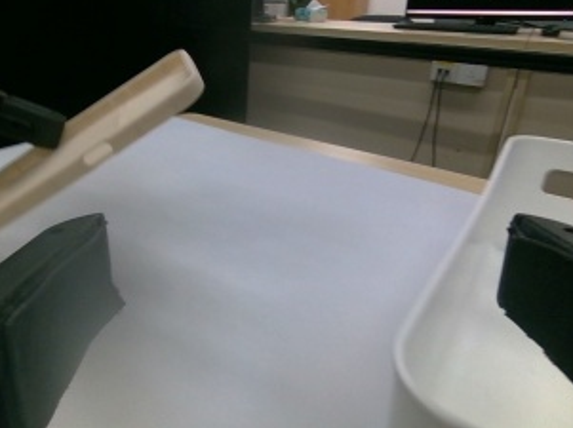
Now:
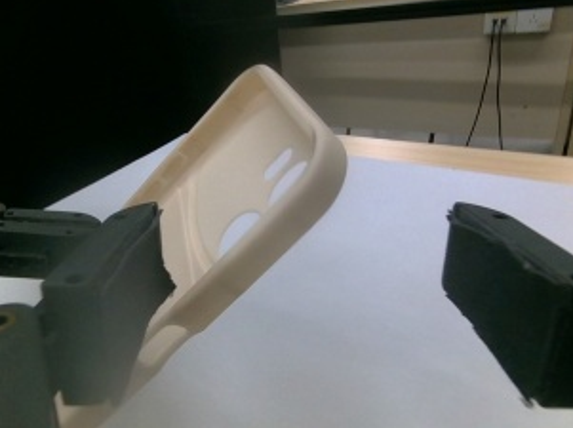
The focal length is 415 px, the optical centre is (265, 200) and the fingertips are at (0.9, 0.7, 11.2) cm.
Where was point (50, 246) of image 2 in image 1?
[34, 121]
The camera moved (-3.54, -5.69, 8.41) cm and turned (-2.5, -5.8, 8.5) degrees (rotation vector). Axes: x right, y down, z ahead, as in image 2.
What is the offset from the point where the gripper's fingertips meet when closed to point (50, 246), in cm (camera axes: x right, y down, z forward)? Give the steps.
In image 1: (34, 121)
Lens distortion: small
Corrected for the turn = (34, 121) rotated by (2.5, 5.8, -8.5) degrees = (75, 137)
Shift in y = 137 - 246 = -109 px
Pixels from centre = 137 - 200 = -63 px
Depth = (focal length * move down - pixels from centre * move ahead) / shift = (415 * (-5.69) - (-63) * 8.41) / (-109) = (-2361.35 - (-529.83)) / (-109) = -1831.52 / (-109) = 16.8 cm
Right of the camera = (x - centre x) * depth / focal length = (50 - 265) * 16.8 / 415 = -8.7 cm
Down from the camera = (y - centre y) * depth / focal length = (246 - 200) * 16.8 / 415 = 1.9 cm
From the fingertips = (right, down, depth) - fingertips = (-8.7, 1.9, 16.8) - (0.9, 0.7, 11.2) = (-9.6, 1.2, 5.6) cm
Would the fingertips close on that exact spot? no
